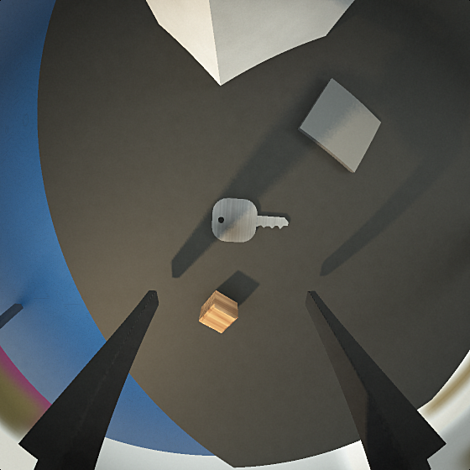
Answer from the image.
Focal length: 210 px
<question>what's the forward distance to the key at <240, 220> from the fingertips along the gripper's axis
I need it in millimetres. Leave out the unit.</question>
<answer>13</answer>
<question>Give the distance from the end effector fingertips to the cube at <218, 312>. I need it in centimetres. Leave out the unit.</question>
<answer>1.2</answer>
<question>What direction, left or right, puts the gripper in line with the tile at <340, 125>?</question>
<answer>right</answer>
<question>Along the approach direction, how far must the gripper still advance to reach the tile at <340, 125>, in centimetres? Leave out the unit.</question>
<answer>1.2</answer>
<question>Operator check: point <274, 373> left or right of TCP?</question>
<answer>right</answer>
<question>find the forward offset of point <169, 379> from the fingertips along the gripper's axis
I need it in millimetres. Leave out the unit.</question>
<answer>13</answer>
